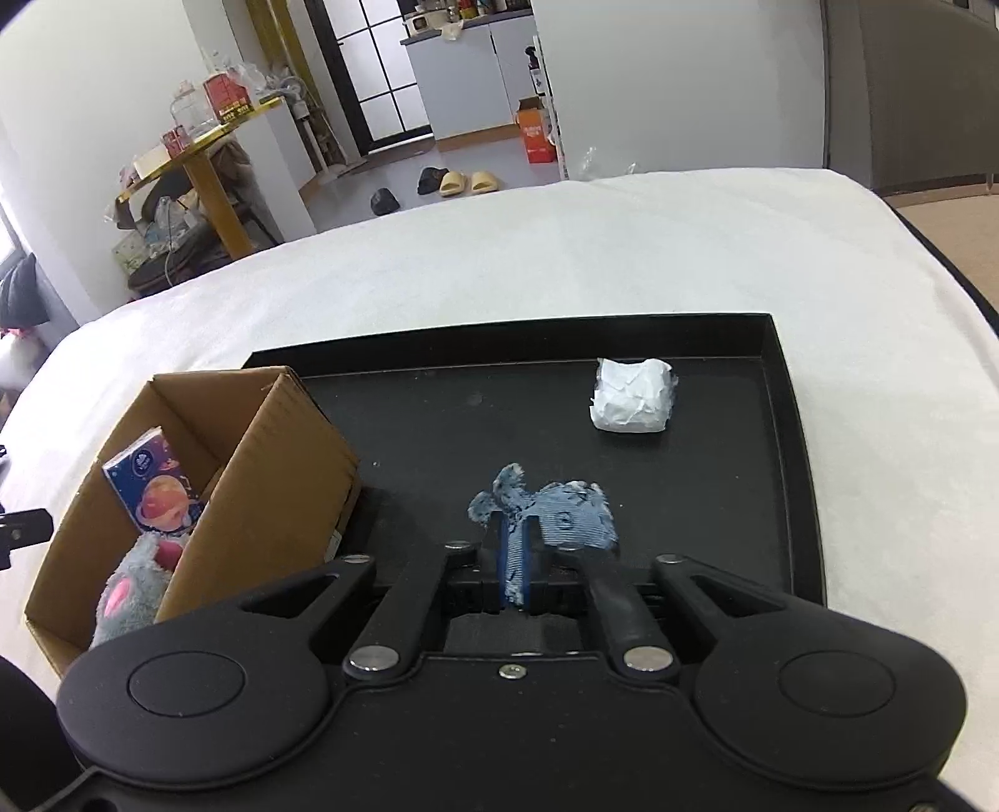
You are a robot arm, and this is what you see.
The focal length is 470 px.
The estimated depth of the black tray @ <790, 450> from the camera is 0.207m.
A grasp on the white crumpled wad @ <632, 403> requires a jaw opening of about 0.046m.
The 3D distance between the white crumpled wad @ <632, 403> and the black tray @ <790, 450> comes to 0.089m.
